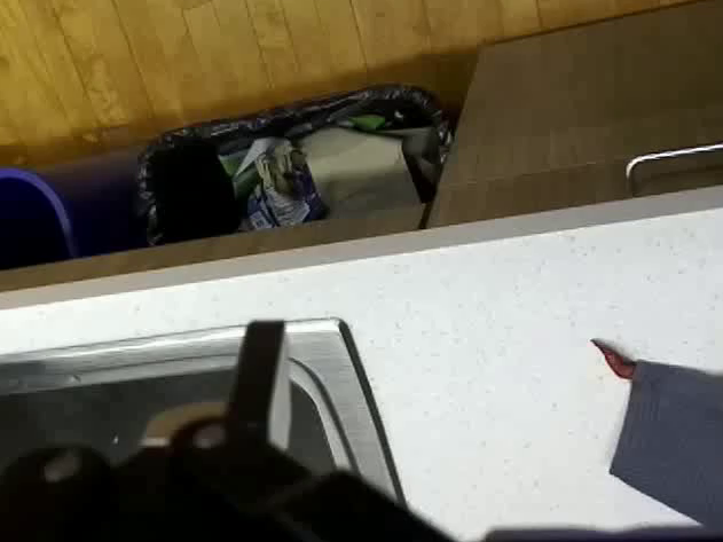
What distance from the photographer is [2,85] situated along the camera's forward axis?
156.9cm

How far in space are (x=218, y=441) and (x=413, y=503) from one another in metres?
0.572

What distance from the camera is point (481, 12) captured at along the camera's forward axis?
1.338 meters

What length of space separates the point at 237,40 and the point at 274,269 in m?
0.936

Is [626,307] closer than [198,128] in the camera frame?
Yes

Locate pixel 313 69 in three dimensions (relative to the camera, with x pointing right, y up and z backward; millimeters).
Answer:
(-82, 345, -1432)

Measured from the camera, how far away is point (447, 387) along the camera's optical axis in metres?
0.607

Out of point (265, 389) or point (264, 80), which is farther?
point (264, 80)

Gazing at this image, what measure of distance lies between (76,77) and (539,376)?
122.2 cm

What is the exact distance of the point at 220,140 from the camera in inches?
43.67

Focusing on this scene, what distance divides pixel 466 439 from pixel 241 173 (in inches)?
22.52

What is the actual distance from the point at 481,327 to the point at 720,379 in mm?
159

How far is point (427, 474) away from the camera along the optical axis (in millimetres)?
645

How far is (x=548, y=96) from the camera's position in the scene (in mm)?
1041

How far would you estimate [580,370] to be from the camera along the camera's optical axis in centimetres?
57.8

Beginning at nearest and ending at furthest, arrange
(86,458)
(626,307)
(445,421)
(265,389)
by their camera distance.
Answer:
(86,458), (265,389), (626,307), (445,421)

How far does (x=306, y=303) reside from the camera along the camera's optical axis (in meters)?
0.603

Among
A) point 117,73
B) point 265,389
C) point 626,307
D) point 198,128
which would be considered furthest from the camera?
point 117,73

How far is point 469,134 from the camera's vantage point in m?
0.984

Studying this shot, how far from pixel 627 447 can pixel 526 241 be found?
166 millimetres

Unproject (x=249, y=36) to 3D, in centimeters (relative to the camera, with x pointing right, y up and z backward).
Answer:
(-19.2, 40.1, -142.9)

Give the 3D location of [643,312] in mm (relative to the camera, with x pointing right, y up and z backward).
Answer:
(184, -27, -550)

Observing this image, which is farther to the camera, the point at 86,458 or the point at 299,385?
the point at 299,385
